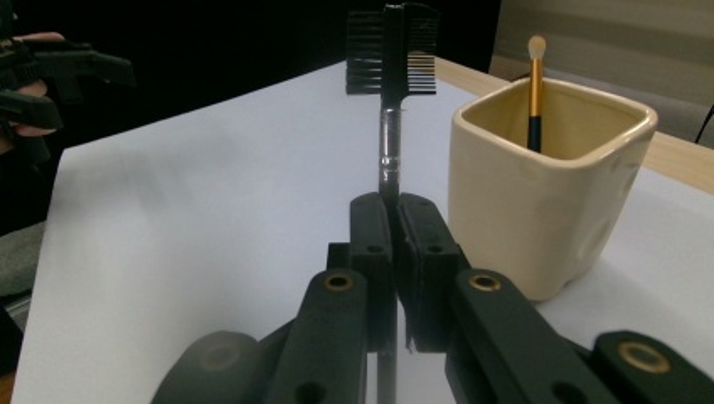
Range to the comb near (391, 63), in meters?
Roughly 0.091 meters from the viewpoint.
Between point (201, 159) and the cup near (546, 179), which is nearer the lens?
The cup near (546, 179) is closest.
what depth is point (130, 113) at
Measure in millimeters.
I'd estimate 749 millimeters.
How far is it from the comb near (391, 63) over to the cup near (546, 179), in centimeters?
Straight line: 11.3 centimeters.
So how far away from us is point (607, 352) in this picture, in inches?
2.1 inches.
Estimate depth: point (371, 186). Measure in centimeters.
Point (371, 186) sits about 35.2 centimeters away.
